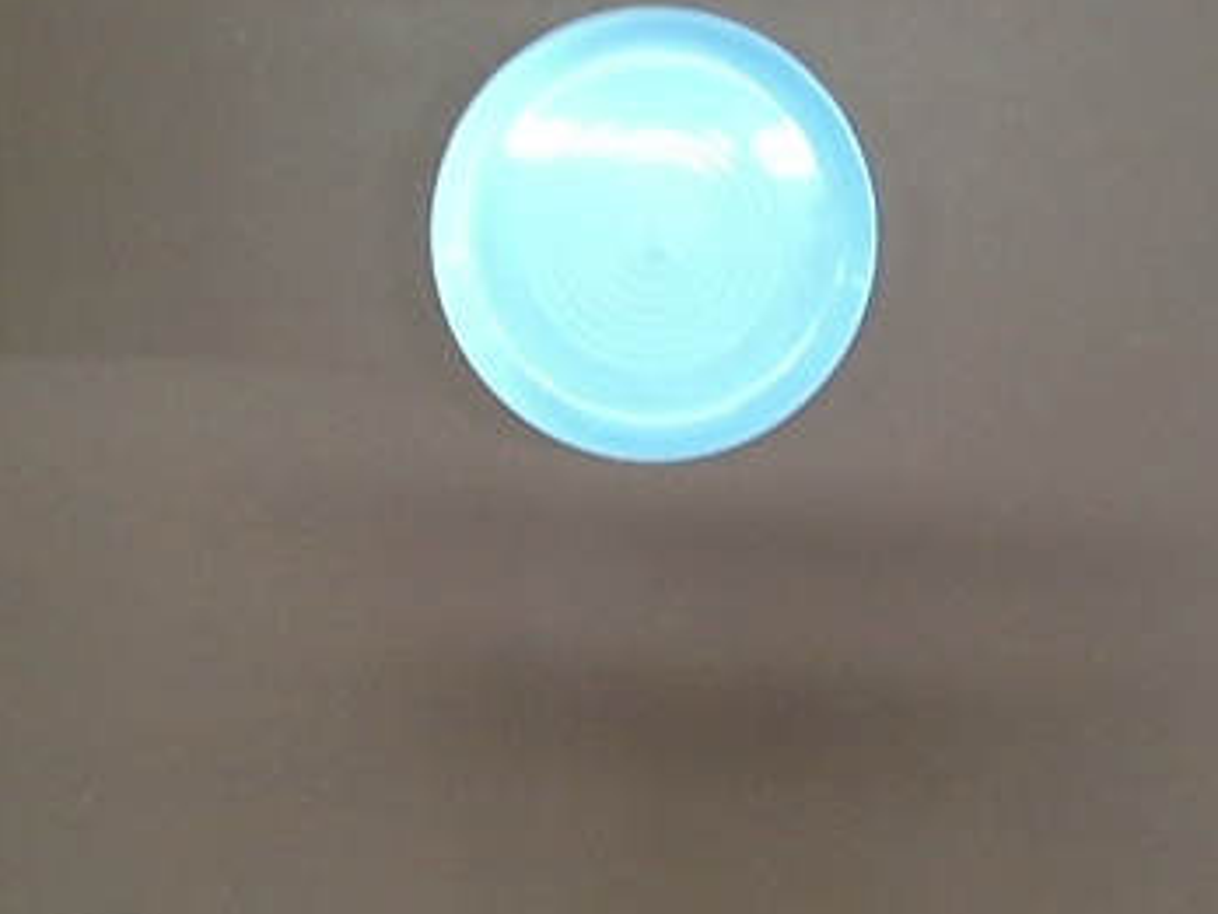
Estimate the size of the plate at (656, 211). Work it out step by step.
Real size ≈ 18.7 cm
Opposite edges: (654, 8), (654, 460)
Size in pixels = 460 - 8 = 452 px
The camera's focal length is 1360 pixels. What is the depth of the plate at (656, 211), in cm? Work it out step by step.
Depth = focal length * real size / size in pixels = 1360 * 18.7 / 452 = 56.3 cm
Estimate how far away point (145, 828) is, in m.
0.636
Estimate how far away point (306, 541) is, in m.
0.609
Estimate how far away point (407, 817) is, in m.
0.629
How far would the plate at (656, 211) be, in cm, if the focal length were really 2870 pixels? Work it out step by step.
Depth = focal length * real size / size in pixels = 2870 * 18.7 / 452 = 118.7 cm
